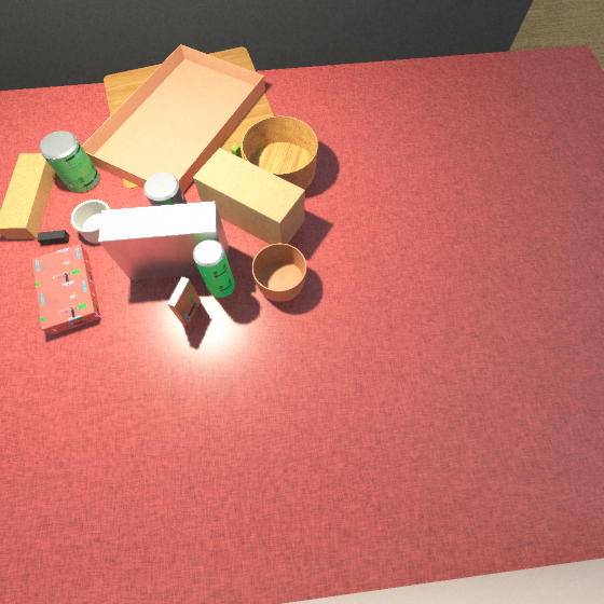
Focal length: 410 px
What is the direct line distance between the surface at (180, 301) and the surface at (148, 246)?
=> 113 mm
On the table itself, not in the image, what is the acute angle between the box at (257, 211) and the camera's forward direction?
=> 59°
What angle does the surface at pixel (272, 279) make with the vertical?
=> 90°
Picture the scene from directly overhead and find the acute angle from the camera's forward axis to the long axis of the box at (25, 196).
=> 1°
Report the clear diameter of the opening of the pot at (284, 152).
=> 157 mm
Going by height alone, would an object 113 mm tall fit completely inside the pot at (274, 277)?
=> Nope
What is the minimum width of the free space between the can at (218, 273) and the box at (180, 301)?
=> 23 mm
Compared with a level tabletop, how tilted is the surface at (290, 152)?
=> 0°
